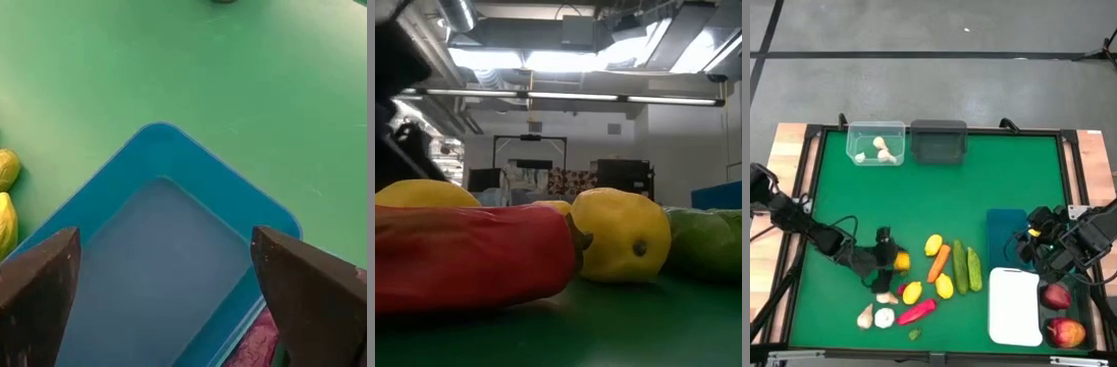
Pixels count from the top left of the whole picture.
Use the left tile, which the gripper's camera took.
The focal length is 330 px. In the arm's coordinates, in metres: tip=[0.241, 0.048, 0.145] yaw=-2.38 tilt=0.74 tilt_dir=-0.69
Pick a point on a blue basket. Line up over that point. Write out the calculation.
Blue basket: at (165, 254)
Spot straight below the gripper: (174, 280)
Error right in the image ≈ -0.006 m
Error up in the image ≈ 0.021 m
Image right, in the arm's axes = (cos(yaw), sin(yaw)) = (cos(-2.38), sin(-2.38)) = (-0.724, -0.690)
Image up, in the arm's axes = (-sin(yaw), cos(yaw)) = (0.690, -0.724)
Move = error right × image right + error up × image up = -0.006 × (-0.724, -0.690) + 0.021 × (0.690, -0.724) = (0.019, -0.011) m
Goal = tip + move = (0.241, 0.048) + (0.019, -0.011) = (0.260, 0.037) m
Length of the move = √(0.019² + (-0.011)²) = 0.022 m
Lined up to begin with (within 0.02 m)? 0.022 ≥ 0.02, so no
